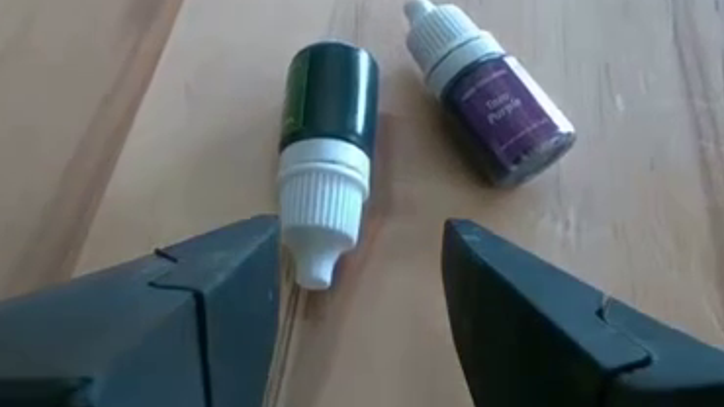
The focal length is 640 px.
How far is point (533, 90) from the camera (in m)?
0.130
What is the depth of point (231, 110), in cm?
14.3
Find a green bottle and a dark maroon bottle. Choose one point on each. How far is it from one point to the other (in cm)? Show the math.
Green bottle: at (327, 132), depth ≈ 12.3 cm
Dark maroon bottle: at (497, 106), depth ≈ 13.0 cm
Offset across the image ≈ 3.5 cm
Depth offset = 13.0 - 12.3 = 0.7 cm
Straight-line distance = √(offset across the image² + depth offset²) = √(3.5² + 0.7²) = 3.6 cm
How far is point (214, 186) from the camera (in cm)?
13.2
